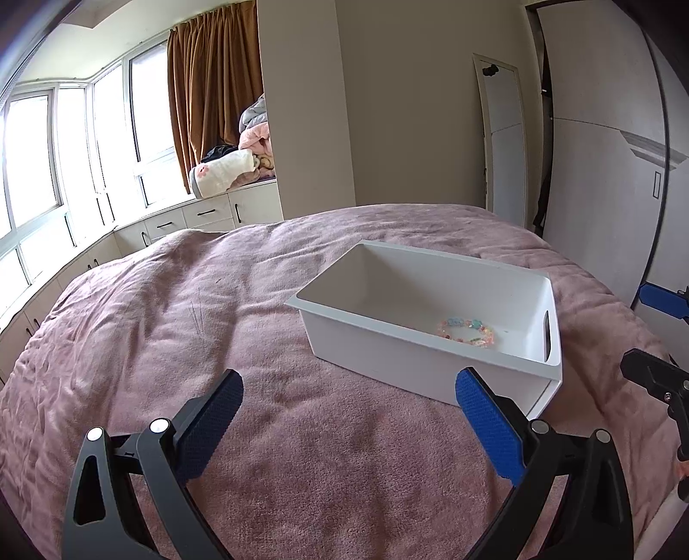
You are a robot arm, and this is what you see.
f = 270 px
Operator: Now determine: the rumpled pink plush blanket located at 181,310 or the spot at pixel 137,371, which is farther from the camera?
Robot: rumpled pink plush blanket located at 181,310
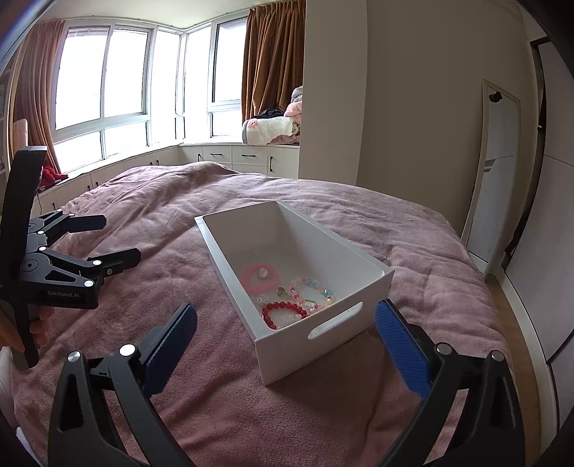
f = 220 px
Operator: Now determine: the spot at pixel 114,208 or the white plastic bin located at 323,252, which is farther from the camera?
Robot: spot at pixel 114,208
